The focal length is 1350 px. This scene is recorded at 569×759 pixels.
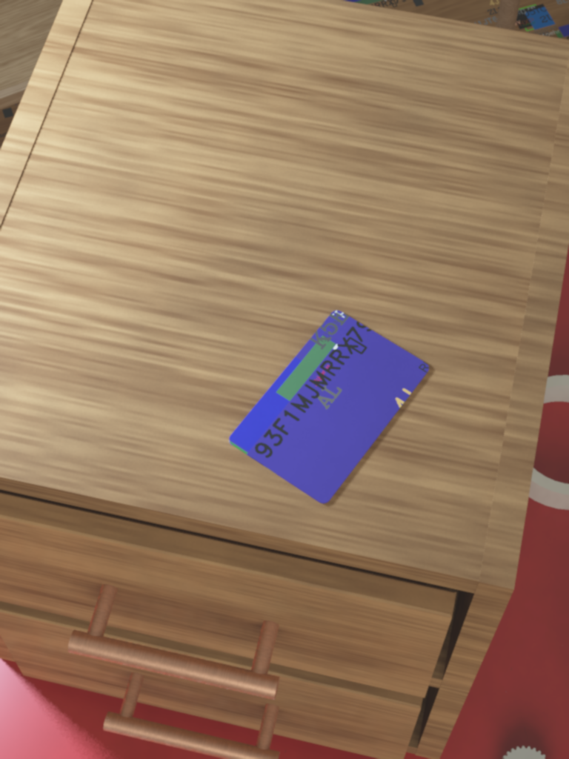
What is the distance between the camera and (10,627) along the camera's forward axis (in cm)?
76.1

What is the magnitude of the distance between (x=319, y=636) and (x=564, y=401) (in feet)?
1.249

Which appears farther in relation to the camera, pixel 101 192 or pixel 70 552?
pixel 101 192

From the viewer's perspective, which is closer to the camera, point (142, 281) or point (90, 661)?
point (142, 281)

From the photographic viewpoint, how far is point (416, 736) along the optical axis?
835 mm

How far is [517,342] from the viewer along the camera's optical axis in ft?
2.070

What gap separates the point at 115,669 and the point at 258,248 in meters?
0.281

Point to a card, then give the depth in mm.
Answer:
(329, 406), 614 mm

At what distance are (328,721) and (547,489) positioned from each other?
233 millimetres

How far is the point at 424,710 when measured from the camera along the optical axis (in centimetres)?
83.4

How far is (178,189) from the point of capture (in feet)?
2.208

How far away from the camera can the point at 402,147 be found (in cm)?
68.6

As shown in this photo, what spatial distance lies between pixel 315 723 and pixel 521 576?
193mm

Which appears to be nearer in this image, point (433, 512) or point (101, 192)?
point (433, 512)

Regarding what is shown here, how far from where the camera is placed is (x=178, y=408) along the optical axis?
61.4cm

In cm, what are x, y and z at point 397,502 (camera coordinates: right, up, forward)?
(4.9, -5.4, 59.2)

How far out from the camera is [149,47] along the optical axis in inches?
28.25

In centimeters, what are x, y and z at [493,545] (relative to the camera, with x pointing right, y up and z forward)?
(9.0, -7.1, 58.2)
